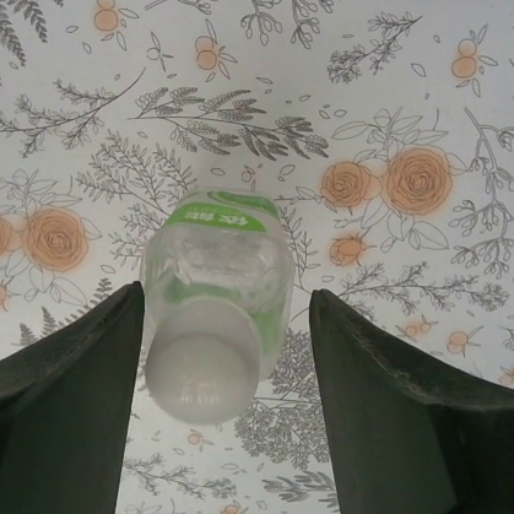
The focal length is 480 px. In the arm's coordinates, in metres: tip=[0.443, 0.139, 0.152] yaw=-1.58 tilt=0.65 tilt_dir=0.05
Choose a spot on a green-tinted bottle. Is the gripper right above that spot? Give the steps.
Green-tinted bottle: at (210, 269)
Going straight down, the gripper lands at: (226, 296)
Gap right in the image ≈ -0.006 m
Gap up in the image ≈ 0.006 m
Image right, in the arm's axes = (cos(yaw), sin(yaw)) = (cos(-1.58), sin(-1.58)) = (-0.009, -1.000)
Image up, in the arm's axes = (-sin(yaw), cos(yaw)) = (1.000, -0.009)
Move = gap right * image right + gap up * image up = -0.006 * (-0.009, -1.000) + 0.006 * (1.000, -0.009) = (0.006, 0.006) m
New position = tip + move = (0.443, 0.139) + (0.006, 0.006) = (0.449, 0.145) m
Length of the move = sqrt(0.006^2 + 0.006^2) = 0.008 m
Lined up (within 0.02 m)? 0.008 < 0.02, so yes
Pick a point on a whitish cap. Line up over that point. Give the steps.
Whitish cap: at (200, 366)
Going straight down, the gripper lands at: (226, 296)
Gap right in the image ≈ -0.006 m
Gap up in the image ≈ -0.013 m
Image right, in the arm's axes = (cos(yaw), sin(yaw)) = (cos(-1.58), sin(-1.58)) = (-0.009, -1.000)
Image up, in the arm's axes = (-sin(yaw), cos(yaw)) = (1.000, -0.009)
Move = gap right * image right + gap up * image up = -0.006 * (-0.009, -1.000) + (-0.013) * (1.000, -0.009) = (-0.013, 0.006) m
New position = tip + move = (0.443, 0.139) + (-0.013, 0.006) = (0.430, 0.145) m
Length of the move = sqrt((-0.013)^2 + 0.006^2) = 0.014 m
Already lined up (within 0.02 m)? 0.014 < 0.02, so yes
